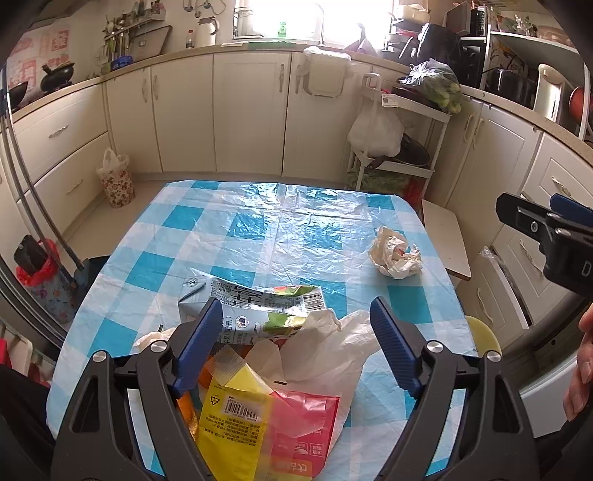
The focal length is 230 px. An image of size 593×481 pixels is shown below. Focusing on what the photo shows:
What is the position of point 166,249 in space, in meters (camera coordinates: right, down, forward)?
(-0.178, 0.012, 0.281)

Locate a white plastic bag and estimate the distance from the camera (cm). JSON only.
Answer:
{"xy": [326, 351], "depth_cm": 17.6}

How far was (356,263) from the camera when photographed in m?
0.296

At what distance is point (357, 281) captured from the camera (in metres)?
0.274

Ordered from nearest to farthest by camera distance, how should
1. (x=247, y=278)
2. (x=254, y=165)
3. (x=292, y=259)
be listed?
(x=247, y=278)
(x=292, y=259)
(x=254, y=165)

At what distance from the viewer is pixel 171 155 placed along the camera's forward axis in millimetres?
1109

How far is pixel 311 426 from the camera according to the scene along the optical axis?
127mm

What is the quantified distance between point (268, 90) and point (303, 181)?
519mm

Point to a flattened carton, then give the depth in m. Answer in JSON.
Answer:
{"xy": [252, 303], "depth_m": 0.186}

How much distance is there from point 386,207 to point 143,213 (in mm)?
436

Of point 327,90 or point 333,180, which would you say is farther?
point 333,180

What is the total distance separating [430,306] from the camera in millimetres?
246

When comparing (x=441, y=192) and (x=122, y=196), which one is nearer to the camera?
(x=441, y=192)

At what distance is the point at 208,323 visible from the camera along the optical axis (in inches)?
3.71

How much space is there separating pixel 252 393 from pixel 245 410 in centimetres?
2.1

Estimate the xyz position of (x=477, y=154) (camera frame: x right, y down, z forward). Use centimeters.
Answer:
(69.8, -33.0, 61.5)

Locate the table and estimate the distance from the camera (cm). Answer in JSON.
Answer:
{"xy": [259, 229], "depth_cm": 33.0}

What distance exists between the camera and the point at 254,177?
1.213m

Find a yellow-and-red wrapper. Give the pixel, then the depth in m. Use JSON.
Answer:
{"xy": [237, 411], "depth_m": 0.132}

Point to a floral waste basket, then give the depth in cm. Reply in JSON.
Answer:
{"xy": [115, 181], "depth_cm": 92.5}

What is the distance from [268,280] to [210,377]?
0.134m

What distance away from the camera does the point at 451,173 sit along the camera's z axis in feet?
2.614
